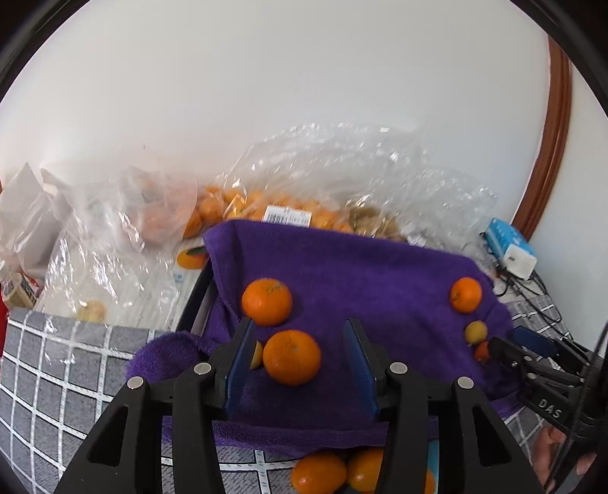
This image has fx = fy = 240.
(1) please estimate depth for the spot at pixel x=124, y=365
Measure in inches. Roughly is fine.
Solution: 5
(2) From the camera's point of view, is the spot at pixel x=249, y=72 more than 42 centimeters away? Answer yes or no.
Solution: No
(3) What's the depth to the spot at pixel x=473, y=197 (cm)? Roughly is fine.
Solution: 31
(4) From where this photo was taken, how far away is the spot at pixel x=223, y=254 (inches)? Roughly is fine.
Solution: 8
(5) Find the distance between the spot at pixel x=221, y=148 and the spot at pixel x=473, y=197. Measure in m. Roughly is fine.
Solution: 0.41
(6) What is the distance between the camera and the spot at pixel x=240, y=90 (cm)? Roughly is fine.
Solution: 27
